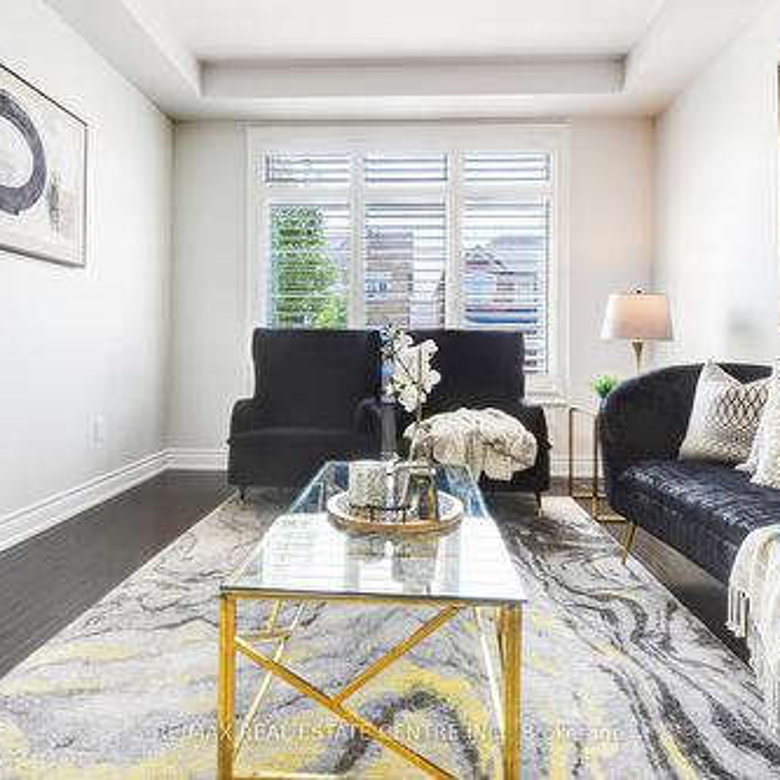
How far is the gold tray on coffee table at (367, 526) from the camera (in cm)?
162.2
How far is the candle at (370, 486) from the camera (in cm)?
167.1
